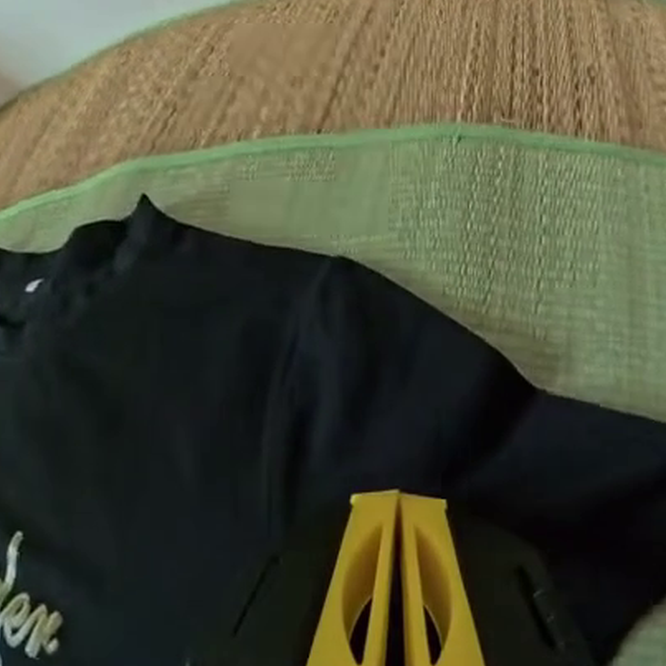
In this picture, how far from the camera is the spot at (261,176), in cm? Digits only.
32.4
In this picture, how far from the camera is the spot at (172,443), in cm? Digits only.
24.2
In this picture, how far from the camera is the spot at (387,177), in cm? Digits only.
29.0
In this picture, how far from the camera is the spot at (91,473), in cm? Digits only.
25.3
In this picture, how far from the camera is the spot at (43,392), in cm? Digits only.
29.6
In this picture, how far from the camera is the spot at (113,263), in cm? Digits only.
32.2
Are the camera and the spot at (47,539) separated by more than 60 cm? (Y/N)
N
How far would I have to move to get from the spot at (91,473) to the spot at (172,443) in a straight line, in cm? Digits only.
6.3
